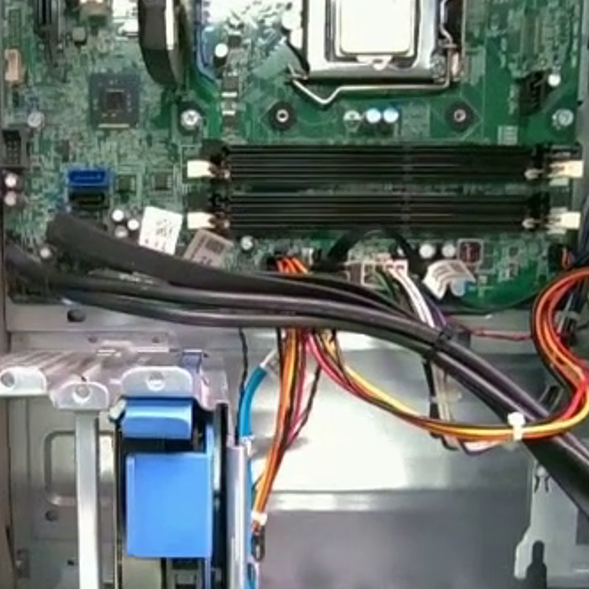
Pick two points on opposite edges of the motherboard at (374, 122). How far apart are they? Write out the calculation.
Actual size ≈ 24.5 cm
Endpoints: (2, 122), (575, 122)
Size in the image = 575 − 2 = 573 px
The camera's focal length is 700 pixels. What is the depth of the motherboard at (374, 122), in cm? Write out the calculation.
Distance from the camera = focal length × actual size ÷ size in the image = 700 × 24.5 ÷ 573 = 29.9 cm
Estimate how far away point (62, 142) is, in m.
0.30
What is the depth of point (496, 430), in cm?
22.8
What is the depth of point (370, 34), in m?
0.29
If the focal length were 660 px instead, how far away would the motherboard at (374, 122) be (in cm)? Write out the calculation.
Distance from the camera = focal length × actual size ÷ size in the image = 660 × 24.5 ÷ 573 = 28.2 cm
